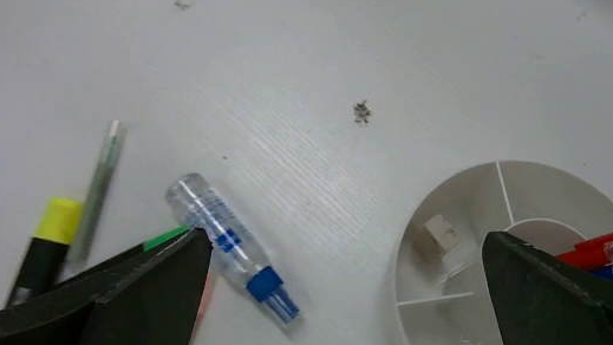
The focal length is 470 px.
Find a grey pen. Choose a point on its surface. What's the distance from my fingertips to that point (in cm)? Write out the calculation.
Where the fingertips would meet: at (343, 240), depth ≈ 14.9 cm
Grey pen: at (78, 254), depth ≈ 33.9 cm
Forward = object depth - fingertip depth = 33.9 - 14.9 = 19.0 cm
Right of the fingertips ≈ -19.4 cm
Down from the fingertips ≈ 3.7 cm
Straight-line distance = sqrt(forward^2 + right^2 + down^2) = sqrt(19.0^2 + (-19.4)^2 + 3.7^2) = 27.4 cm
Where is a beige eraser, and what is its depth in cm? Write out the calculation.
Position in the image: (437, 239)
Opposite edges: (421, 254), (451, 224)
Apparent size = sqrt((451 - 421)^2 + (254 - 224)^2) = 42 px
Real size ≈ 2.5 cm
Distance = focal length * real size / apparent size = 470 * 2.5 / 42 = 28.0 cm
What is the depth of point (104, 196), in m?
0.360
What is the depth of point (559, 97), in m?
0.398
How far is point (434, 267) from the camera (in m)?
0.267
